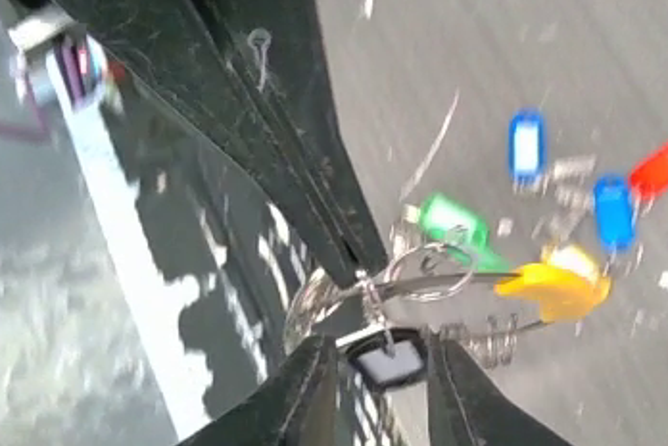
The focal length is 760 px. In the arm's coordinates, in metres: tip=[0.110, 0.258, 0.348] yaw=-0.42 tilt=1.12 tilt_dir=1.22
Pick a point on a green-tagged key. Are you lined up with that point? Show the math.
Green-tagged key: pixel (446, 220)
Spot straight below the gripper: (469, 417)
Gap right in the image ≈ -0.011 m
Gap up in the image ≈ 0.124 m
Image right, in the arm's axes = (cos(yaw), sin(yaw)) = (cos(-0.42), sin(-0.42)) = (0.913, -0.408)
Image up, in the arm's axes = (-sin(yaw), cos(yaw)) = (0.408, 0.913)
Move = gap right × image right + gap up × image up = -0.011 × (0.913, -0.408) + 0.124 × (0.408, 0.913) = (0.041, 0.118) m
Goal = tip + move = (0.110, 0.258) + (0.041, 0.118) = (0.151, 0.376) m
Length of the move = √(0.041² + 0.118²) = 0.125 m
Lined up (within 0.02 m)? 0.125 ≥ 0.02, so no
